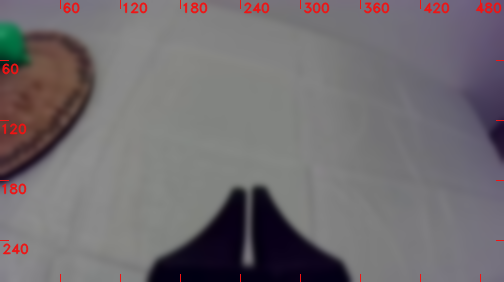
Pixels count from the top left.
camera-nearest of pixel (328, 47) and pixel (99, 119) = Pixel (99, 119).
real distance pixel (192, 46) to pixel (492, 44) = 767 mm.
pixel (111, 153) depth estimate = 292 mm.
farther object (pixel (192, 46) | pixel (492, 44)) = Pixel (492, 44).
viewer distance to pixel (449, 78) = 648 mm.
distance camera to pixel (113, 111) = 332 mm.
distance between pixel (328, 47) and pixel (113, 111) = 436 mm.
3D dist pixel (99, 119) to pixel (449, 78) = 788 mm.
